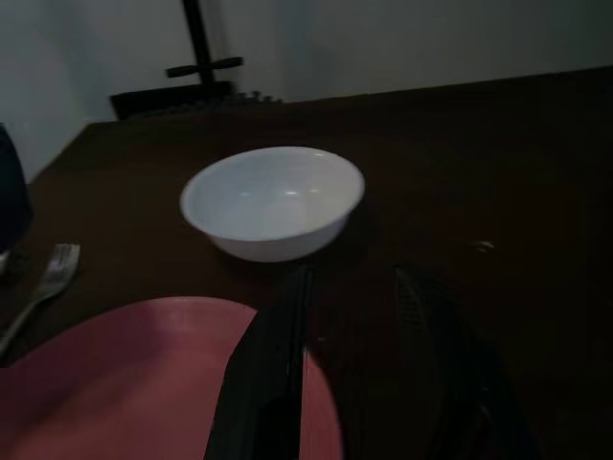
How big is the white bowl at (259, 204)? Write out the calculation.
Physical size ≈ 15.6 cm
Opposite edges: (181, 204), (357, 204)
Size in the image = 357 - 181 = 176 px
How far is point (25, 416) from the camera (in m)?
0.236
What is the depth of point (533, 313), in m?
0.285
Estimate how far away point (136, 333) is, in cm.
27.3
